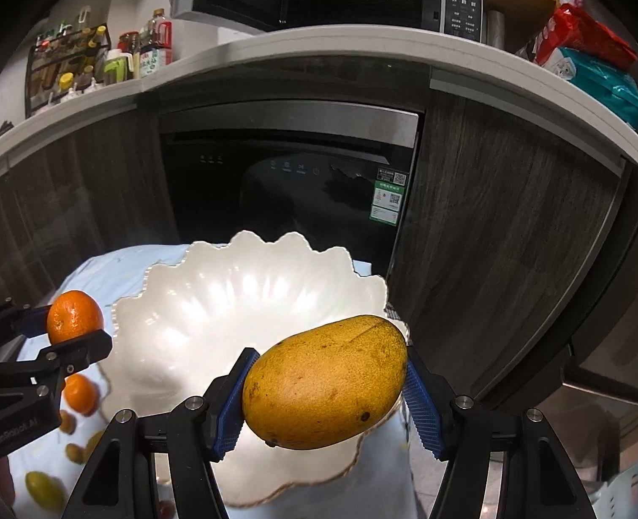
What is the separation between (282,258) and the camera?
0.309 meters

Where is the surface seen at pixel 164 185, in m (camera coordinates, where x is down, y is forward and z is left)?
(-0.209, 0.596, 0.418)

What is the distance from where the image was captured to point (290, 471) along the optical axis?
0.432 ft

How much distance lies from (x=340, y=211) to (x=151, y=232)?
558 mm

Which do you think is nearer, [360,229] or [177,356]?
[177,356]

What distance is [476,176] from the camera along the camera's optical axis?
0.949ft

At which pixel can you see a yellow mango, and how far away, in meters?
(324,382), 0.079 meters

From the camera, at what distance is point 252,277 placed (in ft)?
1.009

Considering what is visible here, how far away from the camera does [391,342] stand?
0.096 metres

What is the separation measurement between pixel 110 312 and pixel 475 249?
0.545 meters

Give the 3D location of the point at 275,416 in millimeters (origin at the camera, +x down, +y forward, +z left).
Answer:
(51, 74, 15)

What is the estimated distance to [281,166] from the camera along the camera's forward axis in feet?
1.387

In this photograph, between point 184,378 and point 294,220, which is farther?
point 294,220

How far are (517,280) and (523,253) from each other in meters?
0.051

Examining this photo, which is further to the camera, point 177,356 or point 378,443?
point 177,356

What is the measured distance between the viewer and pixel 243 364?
0.097 meters

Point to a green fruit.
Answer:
(43,492)

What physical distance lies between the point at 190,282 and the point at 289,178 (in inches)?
9.55

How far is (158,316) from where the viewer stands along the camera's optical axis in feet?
0.810
